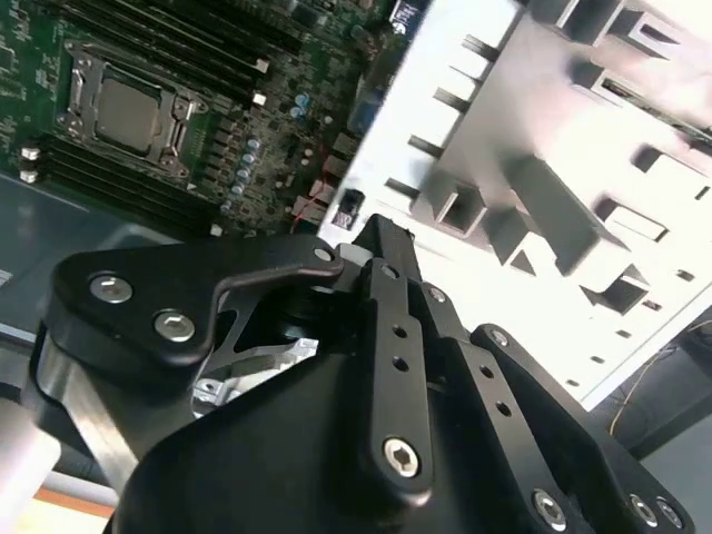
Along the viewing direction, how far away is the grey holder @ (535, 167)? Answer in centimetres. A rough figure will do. about 34 centimetres
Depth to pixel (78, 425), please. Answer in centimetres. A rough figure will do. about 8 centimetres
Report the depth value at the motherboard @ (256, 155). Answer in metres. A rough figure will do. about 0.34 metres
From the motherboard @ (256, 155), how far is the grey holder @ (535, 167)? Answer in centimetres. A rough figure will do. about 21 centimetres
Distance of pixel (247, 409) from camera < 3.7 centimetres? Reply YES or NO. NO
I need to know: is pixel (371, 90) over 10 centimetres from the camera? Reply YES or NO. YES
